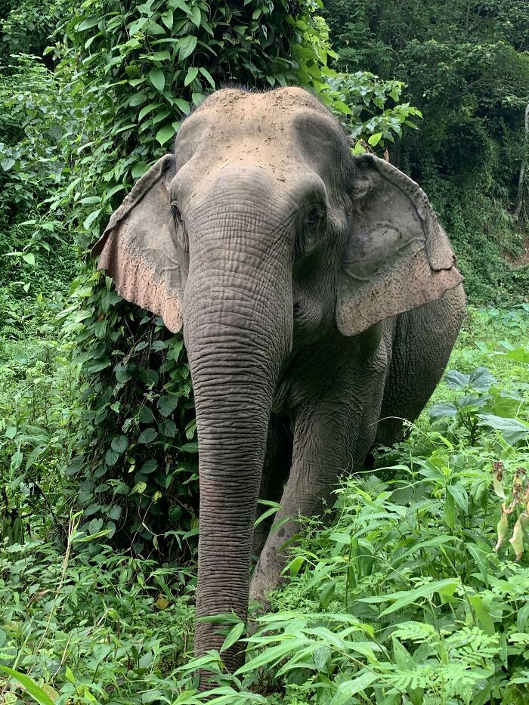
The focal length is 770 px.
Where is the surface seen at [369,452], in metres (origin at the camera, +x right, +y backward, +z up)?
(0.67, -4.85, -0.63)

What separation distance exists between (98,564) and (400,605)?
226cm

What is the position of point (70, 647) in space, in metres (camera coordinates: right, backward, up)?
(-0.62, -2.46, -0.95)

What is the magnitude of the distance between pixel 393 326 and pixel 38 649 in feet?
8.35

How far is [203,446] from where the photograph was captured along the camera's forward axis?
2.58 m

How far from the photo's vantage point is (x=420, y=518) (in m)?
2.34

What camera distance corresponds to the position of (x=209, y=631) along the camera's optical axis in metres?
2.43

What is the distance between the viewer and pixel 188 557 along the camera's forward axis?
13.9ft

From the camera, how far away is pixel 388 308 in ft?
11.5

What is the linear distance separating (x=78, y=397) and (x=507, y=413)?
96.1 inches

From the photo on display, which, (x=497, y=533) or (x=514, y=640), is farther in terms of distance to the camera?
(x=497, y=533)

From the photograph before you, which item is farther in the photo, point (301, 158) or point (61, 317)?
point (61, 317)

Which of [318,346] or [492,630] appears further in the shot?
[318,346]

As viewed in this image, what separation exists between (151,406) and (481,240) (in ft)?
66.7

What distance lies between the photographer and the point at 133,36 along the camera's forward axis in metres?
4.09

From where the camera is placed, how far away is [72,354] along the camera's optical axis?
472 cm

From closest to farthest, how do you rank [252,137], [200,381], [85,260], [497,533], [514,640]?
[514,640]
[497,533]
[200,381]
[252,137]
[85,260]

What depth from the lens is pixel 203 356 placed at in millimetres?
2607

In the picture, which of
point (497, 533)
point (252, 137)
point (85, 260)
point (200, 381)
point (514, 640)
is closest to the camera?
point (514, 640)

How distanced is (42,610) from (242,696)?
1.47 metres

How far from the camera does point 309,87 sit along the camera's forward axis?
4.54 metres

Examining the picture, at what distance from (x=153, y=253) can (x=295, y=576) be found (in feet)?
5.68

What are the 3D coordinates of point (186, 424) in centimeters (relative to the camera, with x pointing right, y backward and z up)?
(-44, -429, -40)
